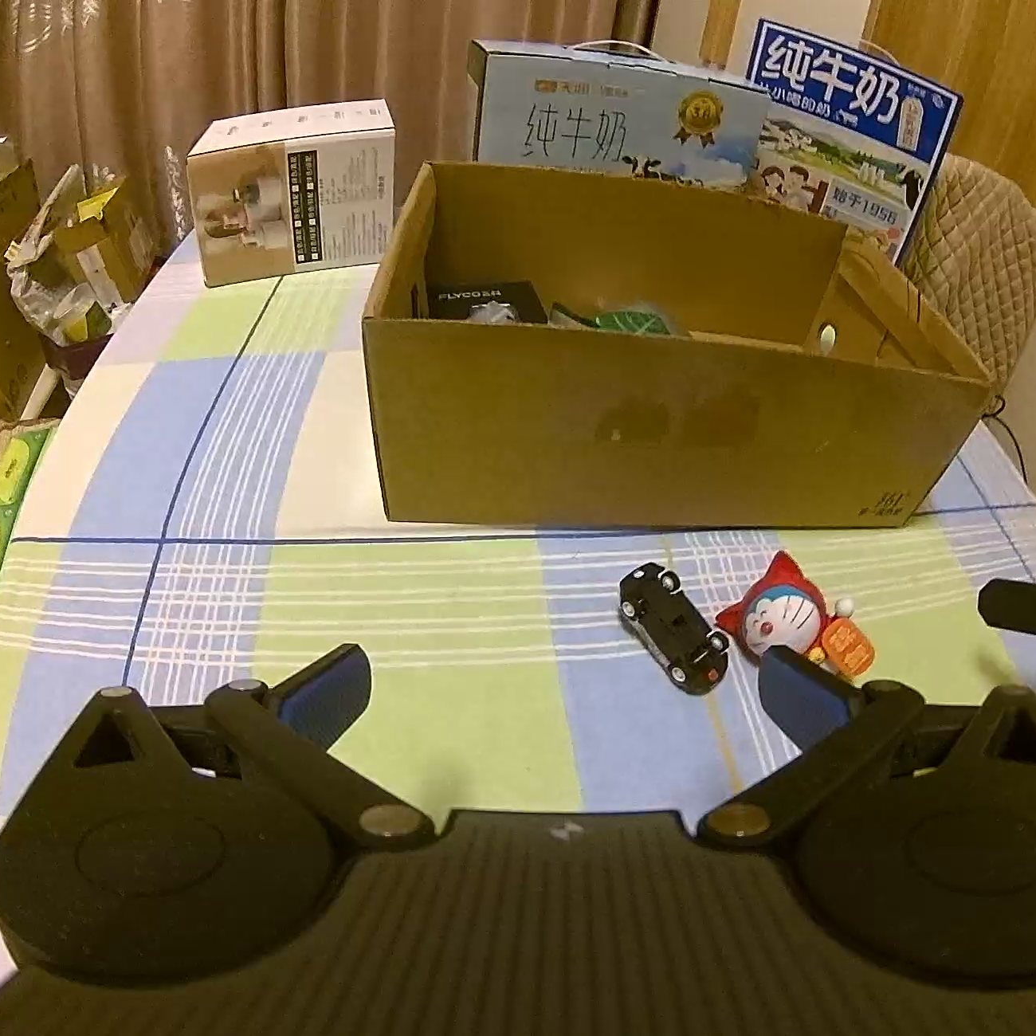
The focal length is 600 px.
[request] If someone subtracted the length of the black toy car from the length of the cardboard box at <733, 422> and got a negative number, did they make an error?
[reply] yes
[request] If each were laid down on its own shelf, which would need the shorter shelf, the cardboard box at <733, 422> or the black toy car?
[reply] the black toy car
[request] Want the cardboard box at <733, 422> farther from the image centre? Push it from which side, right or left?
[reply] left
